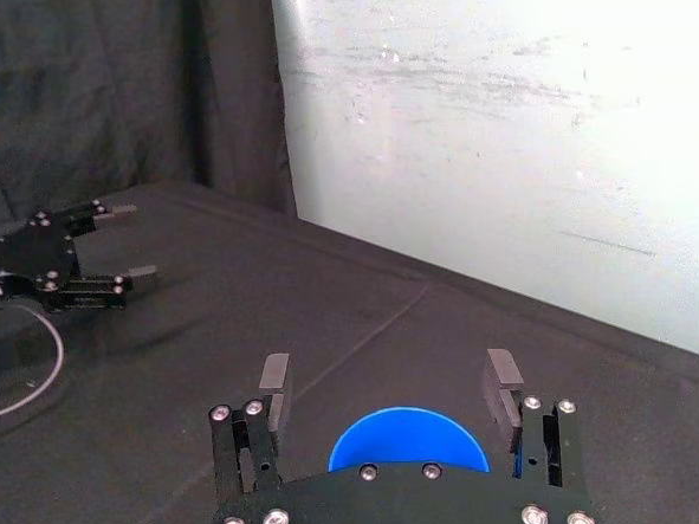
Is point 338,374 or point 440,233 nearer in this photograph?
point 338,374

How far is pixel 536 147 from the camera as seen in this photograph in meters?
0.65

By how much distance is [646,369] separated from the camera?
35.2 cm

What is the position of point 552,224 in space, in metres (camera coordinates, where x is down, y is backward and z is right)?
(-0.055, -0.672, 0.297)

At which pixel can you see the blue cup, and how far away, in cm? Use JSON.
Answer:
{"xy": [408, 439], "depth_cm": 21.9}

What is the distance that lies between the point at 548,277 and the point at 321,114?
52.8 centimetres

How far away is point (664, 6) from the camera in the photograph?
49.1 centimetres

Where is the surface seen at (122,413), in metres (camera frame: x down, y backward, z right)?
(0.113, -0.348, -0.169)

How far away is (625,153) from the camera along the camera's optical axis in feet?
1.87

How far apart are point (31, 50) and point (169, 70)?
0.19m

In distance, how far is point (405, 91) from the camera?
0.77 meters

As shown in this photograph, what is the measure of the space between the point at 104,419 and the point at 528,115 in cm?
61.0

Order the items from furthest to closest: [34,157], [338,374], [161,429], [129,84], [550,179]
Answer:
[129,84]
[34,157]
[550,179]
[338,374]
[161,429]

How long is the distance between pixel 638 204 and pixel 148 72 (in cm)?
75.5

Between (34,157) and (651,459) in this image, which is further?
(34,157)

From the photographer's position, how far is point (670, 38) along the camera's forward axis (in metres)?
0.50

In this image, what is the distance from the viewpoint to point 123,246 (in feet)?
1.99

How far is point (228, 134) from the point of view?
34.58 inches
